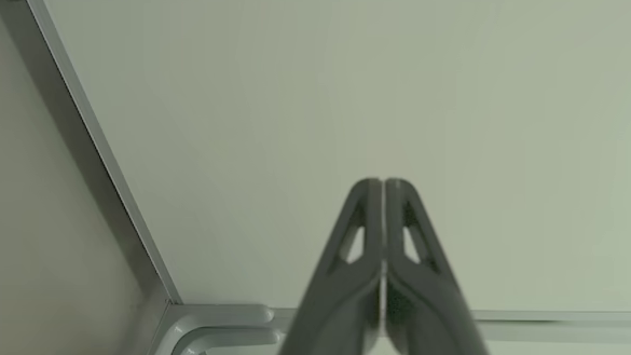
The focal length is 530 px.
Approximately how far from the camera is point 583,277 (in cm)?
74.2

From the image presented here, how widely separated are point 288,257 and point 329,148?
0.715 ft

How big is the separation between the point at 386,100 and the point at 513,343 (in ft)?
1.590

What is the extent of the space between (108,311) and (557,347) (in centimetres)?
71.8

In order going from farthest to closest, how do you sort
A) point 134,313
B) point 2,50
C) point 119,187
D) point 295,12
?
point 134,313 → point 119,187 → point 2,50 → point 295,12

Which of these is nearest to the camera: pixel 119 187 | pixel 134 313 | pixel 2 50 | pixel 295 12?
pixel 295 12

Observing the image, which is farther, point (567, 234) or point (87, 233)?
point (87, 233)

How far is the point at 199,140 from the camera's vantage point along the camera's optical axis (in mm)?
701

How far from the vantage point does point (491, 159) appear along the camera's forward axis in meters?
0.645

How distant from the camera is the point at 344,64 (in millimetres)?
600

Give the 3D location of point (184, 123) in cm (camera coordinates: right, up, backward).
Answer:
(-16.5, 7.0, -68.9)

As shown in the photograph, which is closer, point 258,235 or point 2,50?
point 2,50

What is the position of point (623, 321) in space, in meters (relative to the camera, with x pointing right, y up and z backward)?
(0.487, -0.228, -0.784)

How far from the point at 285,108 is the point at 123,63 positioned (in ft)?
0.655

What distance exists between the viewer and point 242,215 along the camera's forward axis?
772 millimetres

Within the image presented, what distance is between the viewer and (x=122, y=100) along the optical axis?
682mm

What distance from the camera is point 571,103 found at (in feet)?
1.886

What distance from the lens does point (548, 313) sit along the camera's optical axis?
802 millimetres

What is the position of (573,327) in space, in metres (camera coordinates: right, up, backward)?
(0.414, -0.242, -0.808)

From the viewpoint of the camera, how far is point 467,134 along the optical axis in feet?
2.060

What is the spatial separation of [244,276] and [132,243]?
21.8 cm

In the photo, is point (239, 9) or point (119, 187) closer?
point (239, 9)

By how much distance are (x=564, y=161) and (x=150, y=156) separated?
1.780ft
